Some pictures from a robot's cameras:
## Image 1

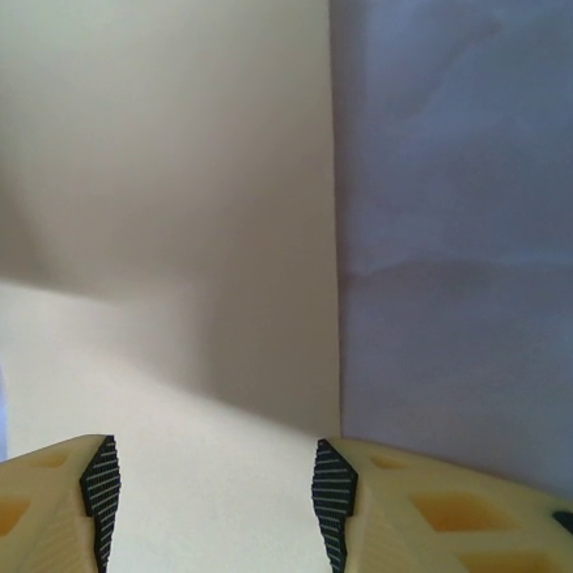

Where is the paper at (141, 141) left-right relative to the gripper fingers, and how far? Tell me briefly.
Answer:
Maybe 1.5 centimeters to the left.
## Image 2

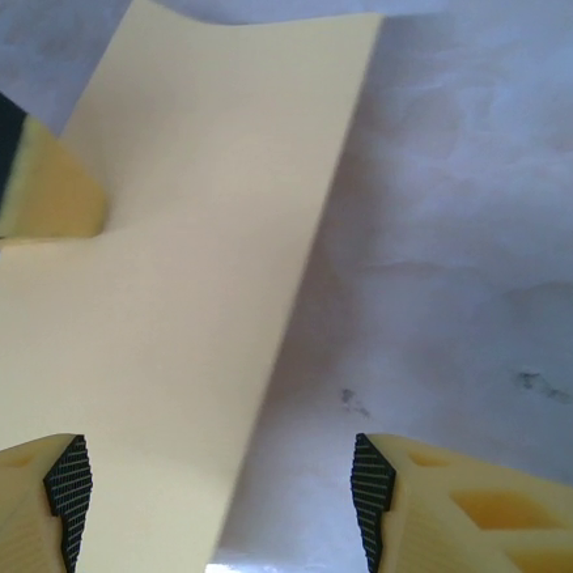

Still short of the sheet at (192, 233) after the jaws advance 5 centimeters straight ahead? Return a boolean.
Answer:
True
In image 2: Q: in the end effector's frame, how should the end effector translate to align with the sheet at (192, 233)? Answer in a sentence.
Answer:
0.9 centimeters to the left and 0.8 centimeters up should do it.
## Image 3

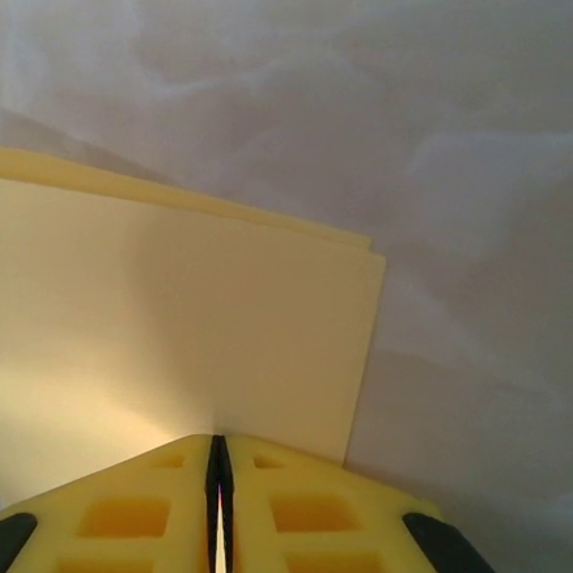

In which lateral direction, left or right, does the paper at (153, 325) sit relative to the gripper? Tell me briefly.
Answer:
I'm going with left.
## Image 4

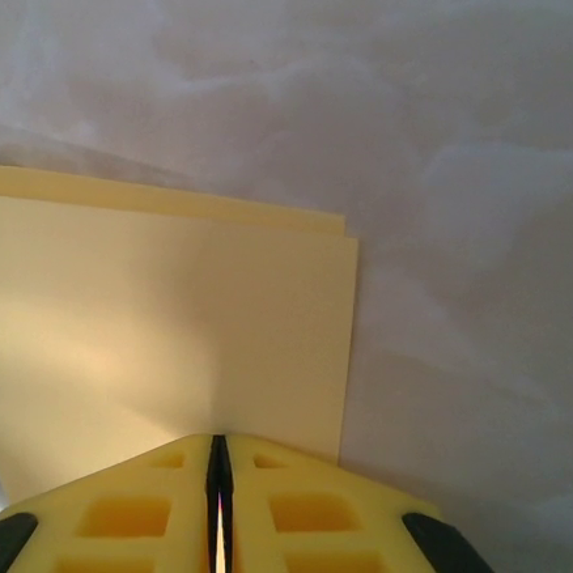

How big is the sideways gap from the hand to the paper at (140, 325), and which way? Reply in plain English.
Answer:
1.4 centimeters to the left to line up with the paper at (140, 325).
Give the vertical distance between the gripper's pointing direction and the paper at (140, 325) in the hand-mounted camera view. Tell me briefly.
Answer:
Jog 2.5 centimeters up.
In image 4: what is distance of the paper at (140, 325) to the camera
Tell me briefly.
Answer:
Around 8.8 centimeters.
